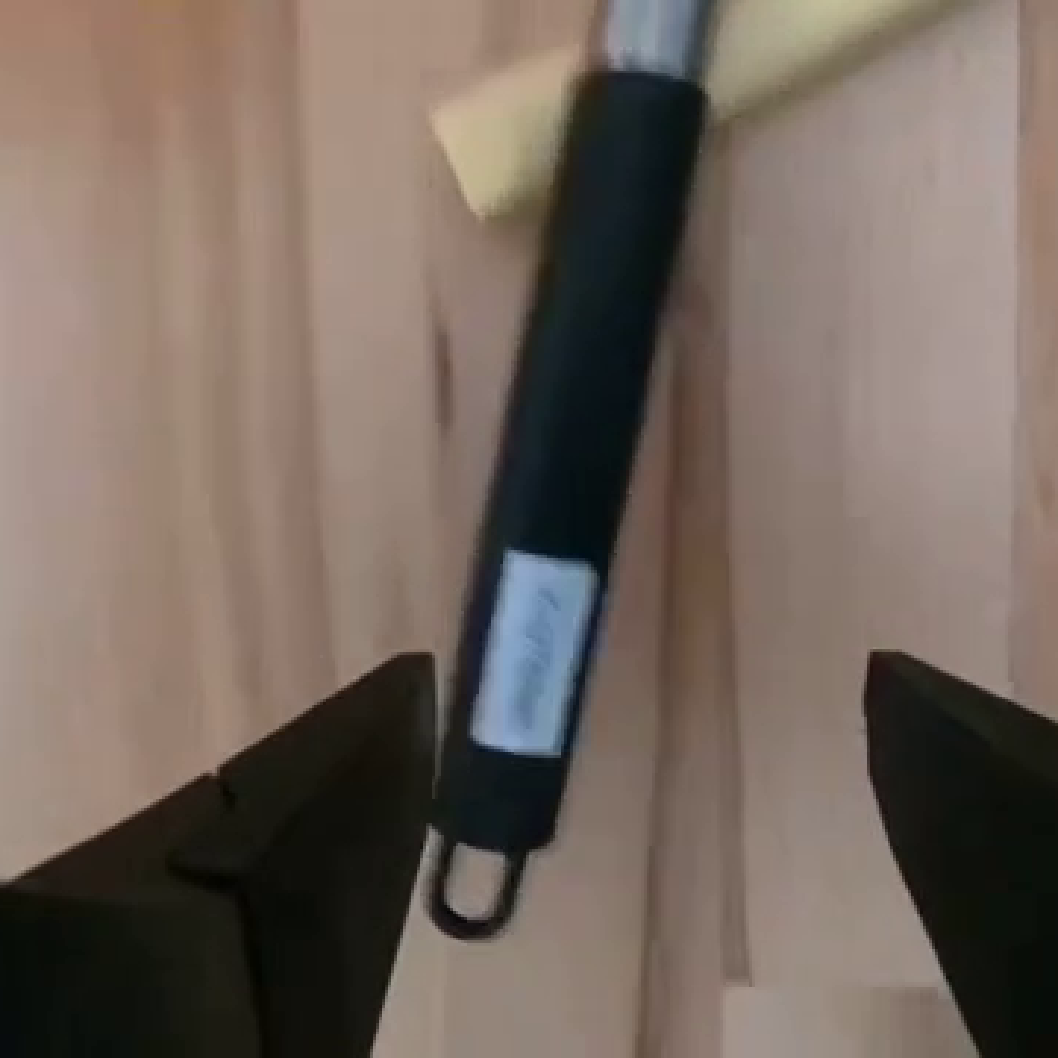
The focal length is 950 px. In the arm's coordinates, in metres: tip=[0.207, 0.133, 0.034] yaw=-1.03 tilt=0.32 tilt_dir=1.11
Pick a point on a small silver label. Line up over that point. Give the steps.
Small silver label: pixel (545, 589)
Where the gripper would land: (685, 629)
Gap right in the picture ≈ -0.017 m
Gap up in the picture ≈ 0.010 m
Picture right, in the arm's axes = (cos(yaw), sin(yaw)) = (cos(-1.03), sin(-1.03)) = (0.515, -0.857)
Picture up, in the arm's axes = (-sin(yaw), cos(yaw)) = (0.857, 0.515)
Move = gap right · picture right + gap up · picture up = -0.017 · (0.515, -0.857) + 0.010 · (0.857, 0.515) = (0.000, 0.020) m
Goal = tip + move = (0.207, 0.133) + (0.000, 0.020) = (0.207, 0.153) m
Distance to move = √(0.000² + 0.020²) = 0.02000 m
Lined up to begin with (within 0.02 m)? 0.02000 ≥ 0.02, so no
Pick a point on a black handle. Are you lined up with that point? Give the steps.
Black handle: pixel (636, 127)
Where the gripper would land: (685, 629)
Gap right in the picture ≈ -0.004 m
Gap up in the picture ≈ 0.073 m
Picture right, in the arm's axes = (cos(yaw), sin(yaw)) = (cos(-1.03), sin(-1.03)) = (0.515, -0.857)
Picture up, in the arm's axes = (-sin(yaw), cos(yaw)) = (0.857, 0.515)
Move = gap right · picture right + gap up · picture up = -0.004 · (0.515, -0.857) + 0.073 · (0.857, 0.515) = (0.061, 0.041) m
Goal = tip + move = (0.207, 0.133) + (0.061, 0.041) = (0.268, 0.174) m
Distance to move = √(0.061² + 0.041²) = 0.073 m
Lined up (within 0.02 m)? 0.073 ≥ 0.02, so no
